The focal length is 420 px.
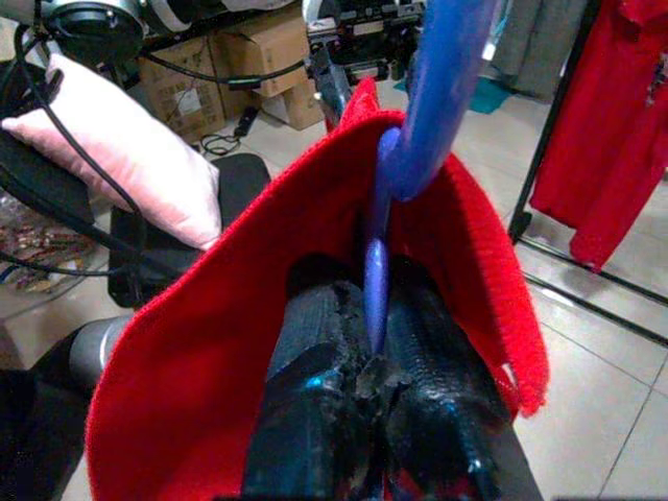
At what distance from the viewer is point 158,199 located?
2.631 ft

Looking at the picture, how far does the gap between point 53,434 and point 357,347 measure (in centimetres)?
33.9

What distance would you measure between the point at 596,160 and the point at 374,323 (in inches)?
43.34

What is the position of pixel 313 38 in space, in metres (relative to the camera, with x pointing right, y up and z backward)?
(-0.012, 0.117, -0.230)

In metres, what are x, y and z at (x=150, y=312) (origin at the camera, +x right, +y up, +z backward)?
(-0.039, -0.013, -0.087)

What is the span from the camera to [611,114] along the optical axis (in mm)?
909

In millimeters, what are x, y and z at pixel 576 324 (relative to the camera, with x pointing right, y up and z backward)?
(638, -198, -1098)

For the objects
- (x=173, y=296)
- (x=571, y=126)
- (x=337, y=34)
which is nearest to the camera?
(x=173, y=296)

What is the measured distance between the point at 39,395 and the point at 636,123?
1026 millimetres

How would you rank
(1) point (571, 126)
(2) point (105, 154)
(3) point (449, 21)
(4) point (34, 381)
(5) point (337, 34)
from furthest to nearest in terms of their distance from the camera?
(1) point (571, 126)
(2) point (105, 154)
(4) point (34, 381)
(5) point (337, 34)
(3) point (449, 21)

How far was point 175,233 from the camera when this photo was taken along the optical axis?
33.40 inches

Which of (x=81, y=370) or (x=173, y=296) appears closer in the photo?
(x=173, y=296)

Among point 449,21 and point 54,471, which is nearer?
point 449,21

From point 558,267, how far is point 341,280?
52.69 inches

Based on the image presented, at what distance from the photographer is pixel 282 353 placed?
6.3 cm

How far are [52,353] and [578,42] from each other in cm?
107.3

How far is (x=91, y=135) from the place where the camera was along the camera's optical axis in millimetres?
715

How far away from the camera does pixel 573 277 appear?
120.4cm

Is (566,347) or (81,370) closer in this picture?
(81,370)

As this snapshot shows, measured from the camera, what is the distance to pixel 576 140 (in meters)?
1.006

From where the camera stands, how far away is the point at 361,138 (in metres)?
0.070

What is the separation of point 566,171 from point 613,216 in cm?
20.4

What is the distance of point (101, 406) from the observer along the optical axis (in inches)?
3.52
